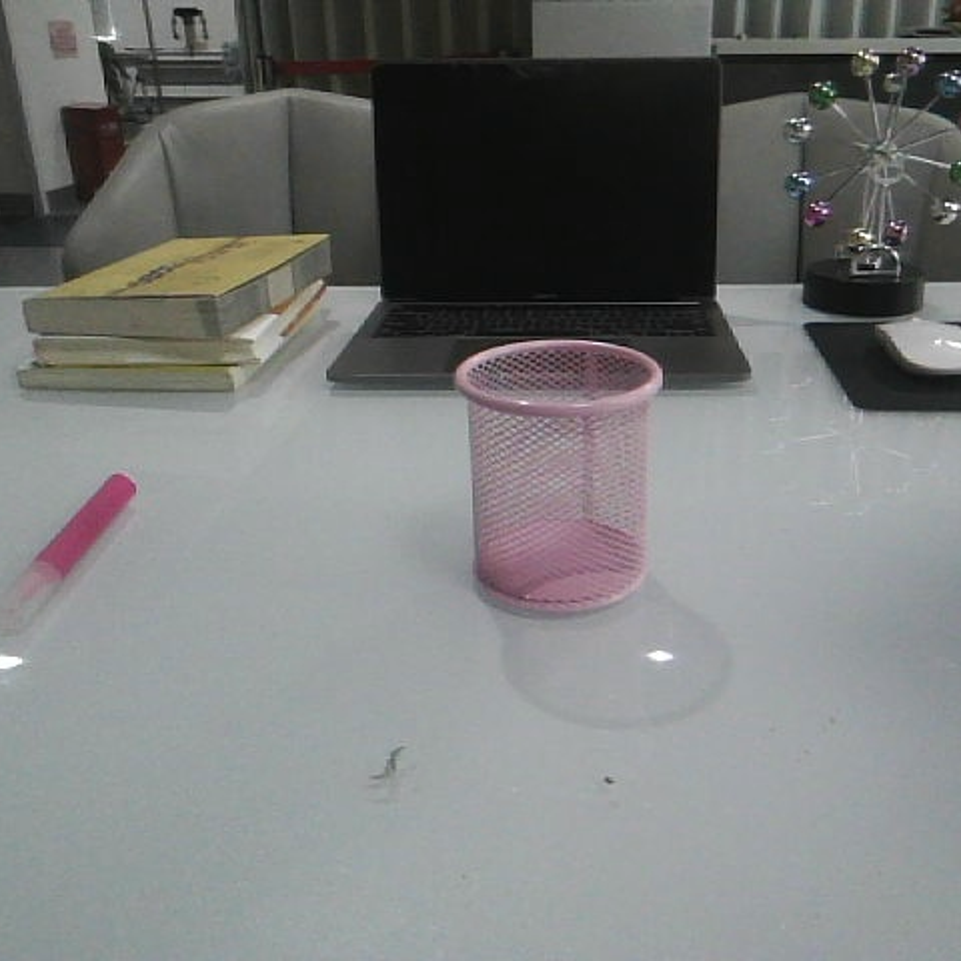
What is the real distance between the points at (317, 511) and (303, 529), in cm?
2.3
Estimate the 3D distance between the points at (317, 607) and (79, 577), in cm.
12.1
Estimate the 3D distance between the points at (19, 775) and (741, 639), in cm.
27.7
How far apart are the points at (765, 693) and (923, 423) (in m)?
0.319
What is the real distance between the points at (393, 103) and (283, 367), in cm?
26.7
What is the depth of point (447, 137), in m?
0.856
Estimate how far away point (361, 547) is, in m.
0.494
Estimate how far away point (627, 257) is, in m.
0.874
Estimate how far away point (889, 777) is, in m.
0.340
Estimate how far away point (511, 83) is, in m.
0.847
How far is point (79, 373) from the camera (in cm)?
69.7
